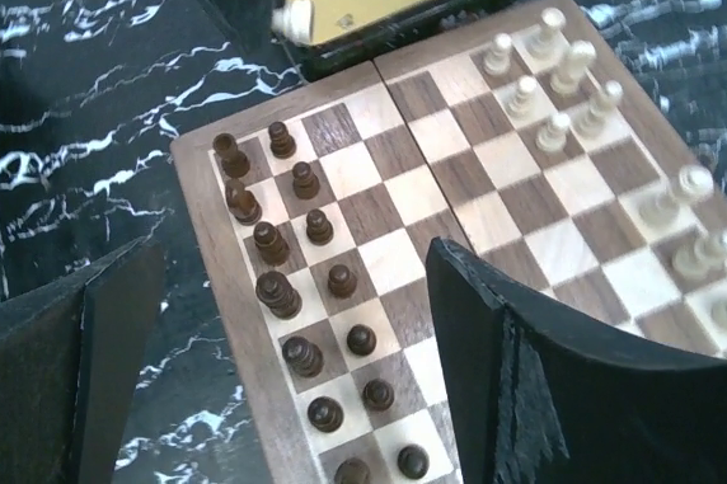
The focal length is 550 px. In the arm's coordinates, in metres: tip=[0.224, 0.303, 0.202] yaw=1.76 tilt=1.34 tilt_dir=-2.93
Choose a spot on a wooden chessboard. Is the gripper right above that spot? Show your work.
Wooden chessboard: at (432, 167)
Spot straight below the gripper: (329, 353)
Offset right in the image ≈ 0.064 m
Offset up in the image ≈ 0.105 m
Image right, in the arm's axes = (cos(yaw), sin(yaw)) = (cos(1.76), sin(1.76)) = (-0.188, 0.982)
Image up, in the arm's axes = (-sin(yaw), cos(yaw)) = (-0.982, -0.188)
Move = offset right * image right + offset up * image up = 0.064 * (-0.188, 0.982) + 0.105 * (-0.982, -0.188) = (-0.115, 0.043) m
Goal = tip + move = (0.224, 0.303) + (-0.115, 0.043) = (0.109, 0.346) m
Distance to move = sqrt((-0.115)^2 + 0.043^2) = 0.123 m
Lined up (within 0.02 m)? 0.123 >= 0.02, so no
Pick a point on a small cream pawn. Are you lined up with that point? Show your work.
Small cream pawn: at (702, 255)
Spot straight below the gripper: (329, 353)
Offset right in the image ≈ 0.187 m
Offset up in the image ≈ 0.035 m
Image right, in the arm's axes = (cos(yaw), sin(yaw)) = (cos(1.76), sin(1.76)) = (-0.188, 0.982)
Image up, in the arm's axes = (-sin(yaw), cos(yaw)) = (-0.982, -0.188)
Move = offset right * image right + offset up * image up = 0.187 * (-0.188, 0.982) + 0.035 * (-0.982, -0.188) = (-0.070, 0.177) m
Goal = tip + move = (0.224, 0.303) + (-0.070, 0.177) = (0.154, 0.480) m
Distance to move = sqrt((-0.070)^2 + 0.177^2) = 0.190 m
Lined up (within 0.02 m)? 0.190 >= 0.02, so no
